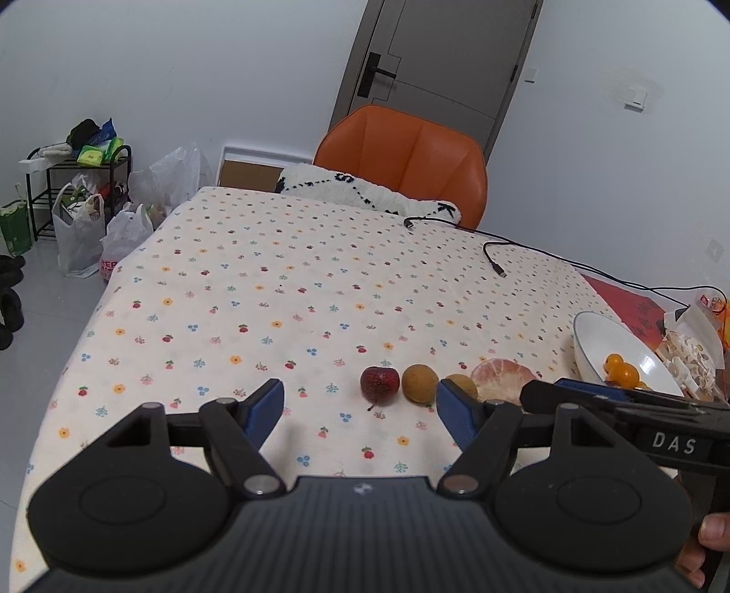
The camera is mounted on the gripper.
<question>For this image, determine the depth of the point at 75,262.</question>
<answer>110.9 cm.</answer>
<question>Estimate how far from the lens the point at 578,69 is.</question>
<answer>98.4 cm.</answer>
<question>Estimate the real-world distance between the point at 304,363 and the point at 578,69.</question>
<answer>162.9 cm.</answer>
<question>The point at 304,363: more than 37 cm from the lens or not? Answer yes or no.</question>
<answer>No.</answer>
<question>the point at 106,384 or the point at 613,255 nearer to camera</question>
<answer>The point at 106,384.</answer>
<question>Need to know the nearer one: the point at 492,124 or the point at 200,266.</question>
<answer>The point at 200,266.</answer>
